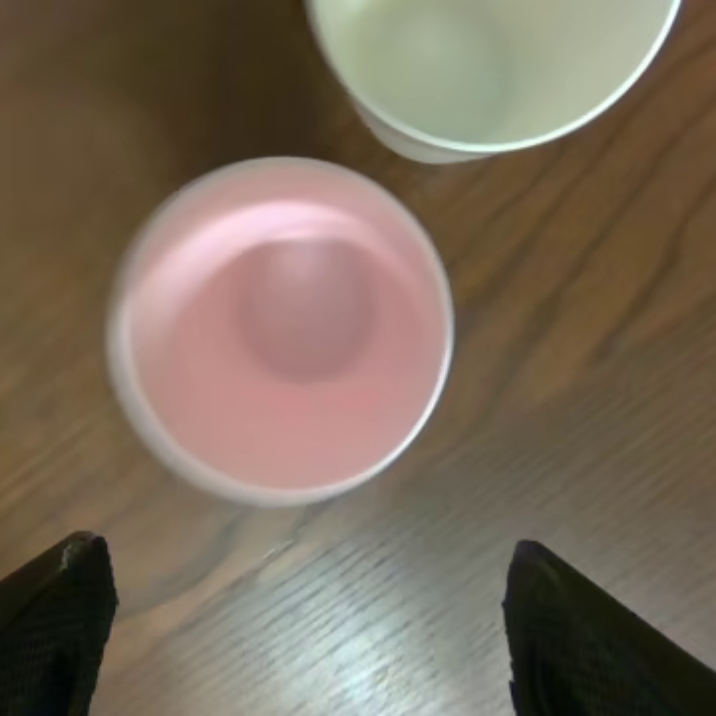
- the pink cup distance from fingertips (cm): 14.1
